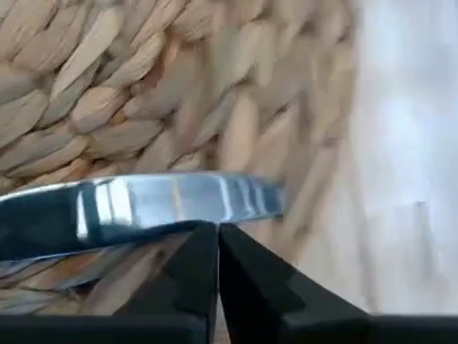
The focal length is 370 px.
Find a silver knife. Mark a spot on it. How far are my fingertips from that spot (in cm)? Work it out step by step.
Where the fingertips would meet: pixel (218, 238), depth ≈ 10.9 cm
Silver knife: pixel (49, 226), depth ≈ 9.7 cm
Forward = object depth − fingertip depth = 9.7 − 10.9 = -1.2 cm
Right of the fingertips ≈ -4.6 cm
Down from the fingertips ≈ -0.5 cm
Straight-line distance = √(forward² + right² + down²) = √((-1.2)² + (-4.6)² + (-0.5)²) = 4.8 cm
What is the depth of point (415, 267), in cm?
16.2
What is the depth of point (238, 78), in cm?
12.8
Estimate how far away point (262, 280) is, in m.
0.07
